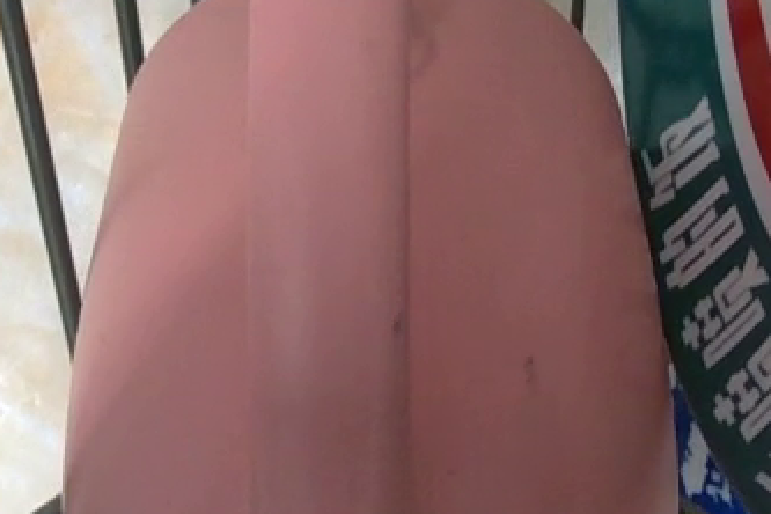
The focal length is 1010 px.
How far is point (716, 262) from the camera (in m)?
0.123
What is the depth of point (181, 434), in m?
0.093
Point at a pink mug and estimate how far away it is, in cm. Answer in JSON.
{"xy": [353, 383], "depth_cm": 8.0}
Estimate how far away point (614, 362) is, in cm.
10.4
